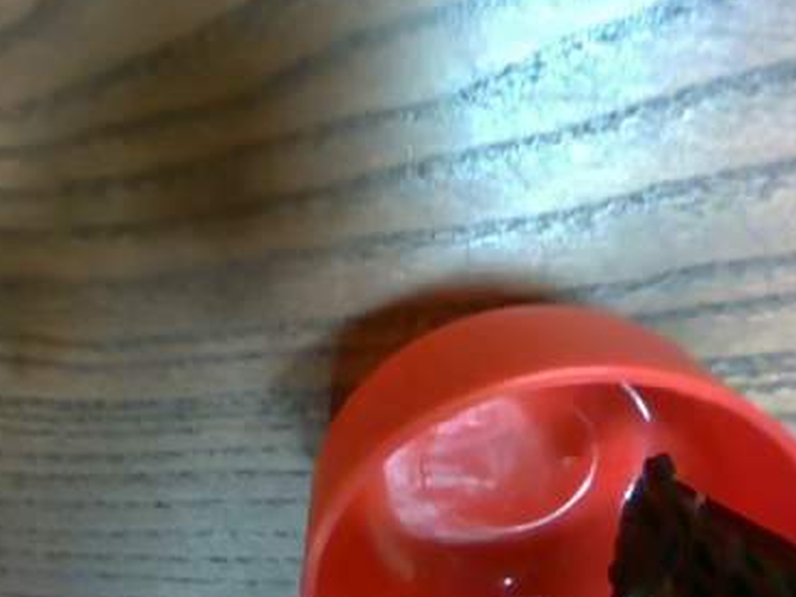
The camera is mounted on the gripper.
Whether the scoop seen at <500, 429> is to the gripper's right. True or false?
True
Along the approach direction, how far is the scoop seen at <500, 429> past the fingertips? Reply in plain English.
Along where the gripper points, the separation between its tips and the scoop seen at <500, 429> is 1.6cm.
